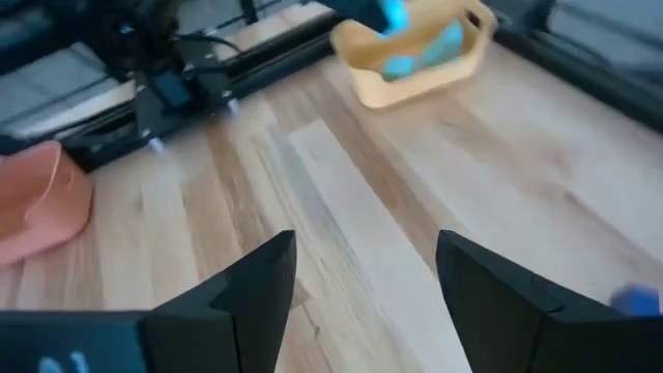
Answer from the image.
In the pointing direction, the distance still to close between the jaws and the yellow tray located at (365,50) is 34.7 cm.
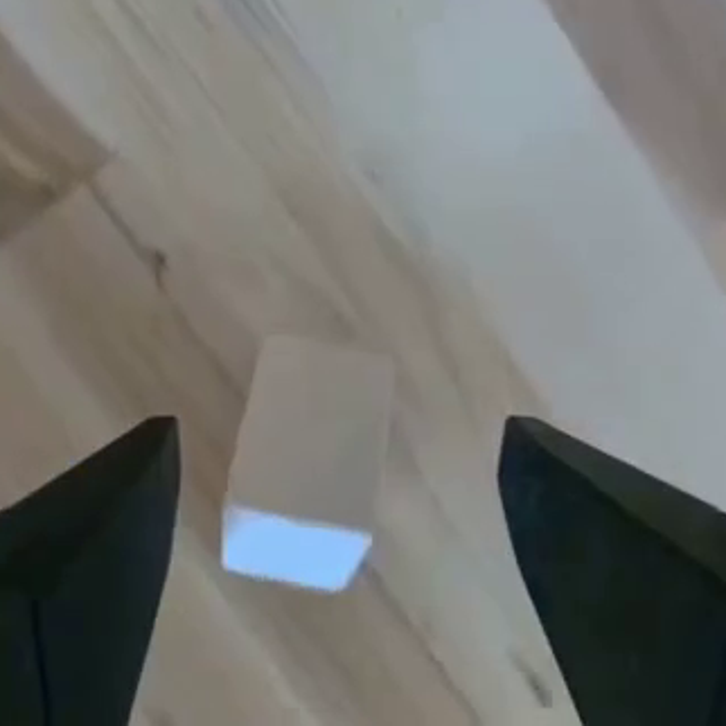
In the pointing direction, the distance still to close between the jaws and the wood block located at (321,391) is 3.4 cm.
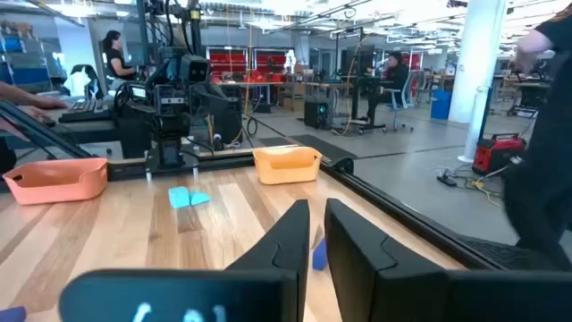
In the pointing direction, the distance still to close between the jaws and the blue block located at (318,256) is 22.1 cm.
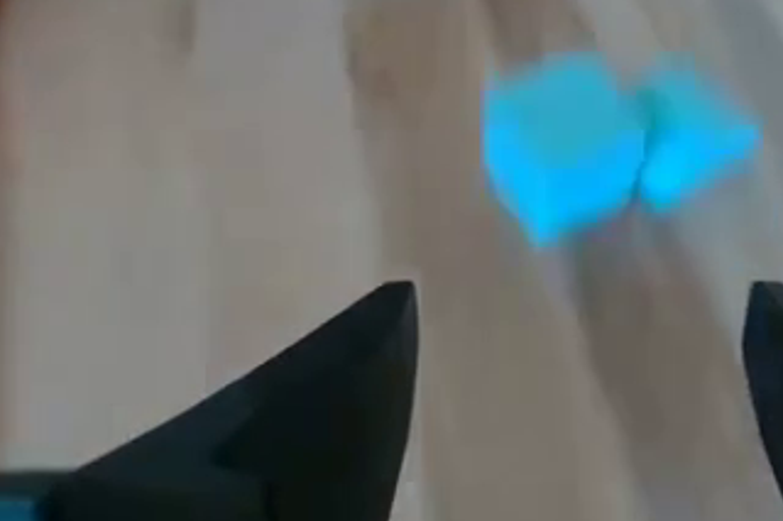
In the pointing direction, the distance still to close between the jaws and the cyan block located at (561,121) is 8.8 cm.
